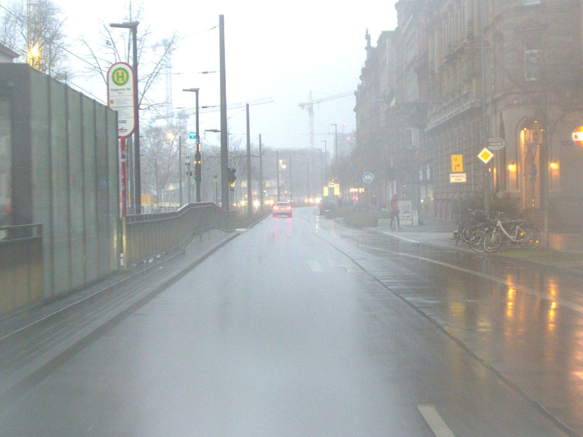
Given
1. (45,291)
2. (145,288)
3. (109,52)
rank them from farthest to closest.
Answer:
(109,52) → (145,288) → (45,291)

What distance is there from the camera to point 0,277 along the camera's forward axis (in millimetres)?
11327

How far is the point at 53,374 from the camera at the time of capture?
1047cm

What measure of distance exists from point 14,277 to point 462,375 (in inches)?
1386

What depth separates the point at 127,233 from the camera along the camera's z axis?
21.0m

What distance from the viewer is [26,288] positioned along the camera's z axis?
12.5m

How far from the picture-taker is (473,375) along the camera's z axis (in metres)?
45.6

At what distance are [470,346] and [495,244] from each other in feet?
13.8

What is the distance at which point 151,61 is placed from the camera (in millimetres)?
26644

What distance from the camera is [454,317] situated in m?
45.6

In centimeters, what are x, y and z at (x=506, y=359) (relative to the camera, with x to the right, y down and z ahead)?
(736, 482, 4385)

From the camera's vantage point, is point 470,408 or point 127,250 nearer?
point 127,250

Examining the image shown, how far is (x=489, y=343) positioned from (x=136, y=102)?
23.5 m

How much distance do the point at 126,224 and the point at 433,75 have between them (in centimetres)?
2614

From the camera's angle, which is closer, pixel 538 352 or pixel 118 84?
pixel 118 84

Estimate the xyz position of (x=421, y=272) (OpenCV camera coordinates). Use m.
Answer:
(4.52, 1.87, 44.30)

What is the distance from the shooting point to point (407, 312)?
4592cm

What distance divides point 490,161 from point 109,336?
104ft

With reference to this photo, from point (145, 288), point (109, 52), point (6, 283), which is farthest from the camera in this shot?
point (109, 52)

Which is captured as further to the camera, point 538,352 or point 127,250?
point 538,352

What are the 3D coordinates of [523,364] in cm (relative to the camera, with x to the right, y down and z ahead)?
(792, 496, 4367)

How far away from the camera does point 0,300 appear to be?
1141 cm

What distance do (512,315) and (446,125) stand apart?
6.88 metres
